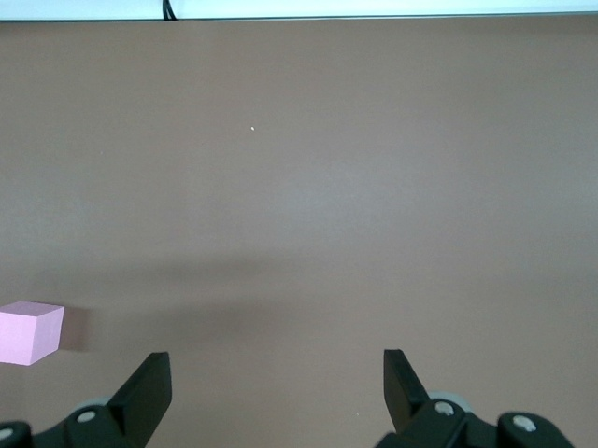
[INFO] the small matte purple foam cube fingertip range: 448 mm
